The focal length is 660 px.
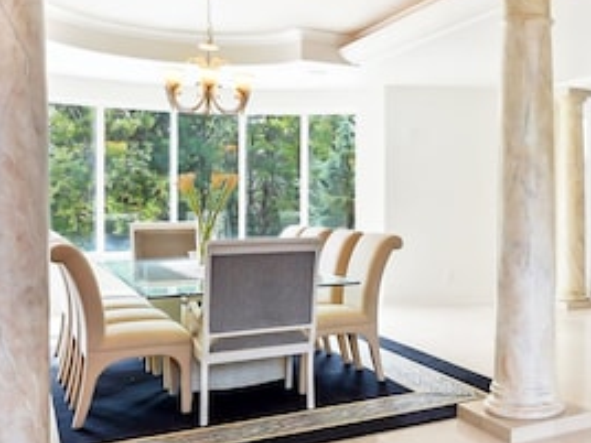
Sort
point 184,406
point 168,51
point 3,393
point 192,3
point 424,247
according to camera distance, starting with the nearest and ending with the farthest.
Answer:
point 3,393 → point 184,406 → point 192,3 → point 168,51 → point 424,247

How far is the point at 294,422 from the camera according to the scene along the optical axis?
12.9 feet

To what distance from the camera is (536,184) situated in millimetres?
3546

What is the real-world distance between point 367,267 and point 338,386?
0.84 m

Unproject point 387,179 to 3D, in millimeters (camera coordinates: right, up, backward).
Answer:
(1144, 525, -8047)

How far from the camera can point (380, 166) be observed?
8075 mm

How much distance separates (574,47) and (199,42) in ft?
12.0

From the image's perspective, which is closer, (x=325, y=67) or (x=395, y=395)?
(x=395, y=395)

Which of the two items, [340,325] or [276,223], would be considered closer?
[340,325]

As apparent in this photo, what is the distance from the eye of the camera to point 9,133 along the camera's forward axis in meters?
2.47

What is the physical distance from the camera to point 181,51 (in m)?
6.58

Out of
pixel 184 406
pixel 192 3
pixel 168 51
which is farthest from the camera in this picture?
pixel 168 51

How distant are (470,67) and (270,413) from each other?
446cm

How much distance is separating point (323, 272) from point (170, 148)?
351 centimetres

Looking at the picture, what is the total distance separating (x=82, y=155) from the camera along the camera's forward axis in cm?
797

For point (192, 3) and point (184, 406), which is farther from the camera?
point (192, 3)

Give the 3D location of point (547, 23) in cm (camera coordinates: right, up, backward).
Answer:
(141, 111, -350)

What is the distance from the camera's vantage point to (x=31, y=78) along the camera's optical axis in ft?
8.19

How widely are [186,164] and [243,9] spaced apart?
3.09m

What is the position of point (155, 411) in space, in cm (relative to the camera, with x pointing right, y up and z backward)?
(-83, -114, -422)

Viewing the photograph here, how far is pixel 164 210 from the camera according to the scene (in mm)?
8324

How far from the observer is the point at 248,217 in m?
8.49

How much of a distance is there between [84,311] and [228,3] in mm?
2799
